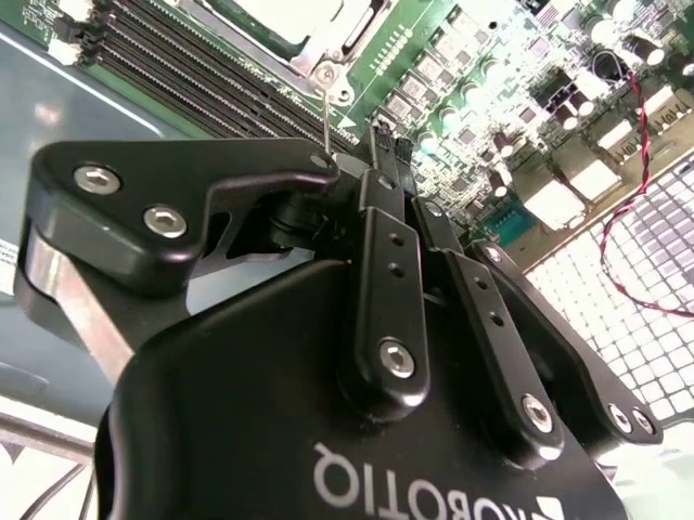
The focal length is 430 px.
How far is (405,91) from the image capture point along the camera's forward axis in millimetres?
188

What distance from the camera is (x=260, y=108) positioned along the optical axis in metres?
0.201

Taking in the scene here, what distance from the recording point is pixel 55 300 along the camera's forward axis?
83 mm

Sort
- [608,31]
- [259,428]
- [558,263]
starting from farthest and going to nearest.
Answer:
[558,263], [608,31], [259,428]

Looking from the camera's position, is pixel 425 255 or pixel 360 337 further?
pixel 425 255

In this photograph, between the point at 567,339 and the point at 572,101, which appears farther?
the point at 572,101

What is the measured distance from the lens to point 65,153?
0.254 ft

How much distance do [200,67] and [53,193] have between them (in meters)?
0.141

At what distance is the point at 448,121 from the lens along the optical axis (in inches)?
7.63

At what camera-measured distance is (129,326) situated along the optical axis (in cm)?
7.1

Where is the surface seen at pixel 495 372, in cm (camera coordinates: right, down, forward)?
(2.8, 2.2, 8.1)

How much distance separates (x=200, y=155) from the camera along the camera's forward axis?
97 millimetres

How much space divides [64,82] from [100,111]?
0.019 m

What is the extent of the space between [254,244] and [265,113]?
4.38 inches

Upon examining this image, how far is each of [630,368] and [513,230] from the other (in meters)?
0.095

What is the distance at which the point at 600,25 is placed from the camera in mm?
165

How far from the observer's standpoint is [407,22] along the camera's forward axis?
17.5cm

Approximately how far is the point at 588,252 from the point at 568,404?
0.109 metres

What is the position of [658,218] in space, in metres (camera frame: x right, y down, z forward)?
(0.124, -0.016, 0.167)

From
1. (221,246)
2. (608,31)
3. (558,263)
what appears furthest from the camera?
(558,263)

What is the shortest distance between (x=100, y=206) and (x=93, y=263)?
10 mm

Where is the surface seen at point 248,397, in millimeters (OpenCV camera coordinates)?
(-14, 20, 62)

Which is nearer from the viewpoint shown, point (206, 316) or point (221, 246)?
point (206, 316)
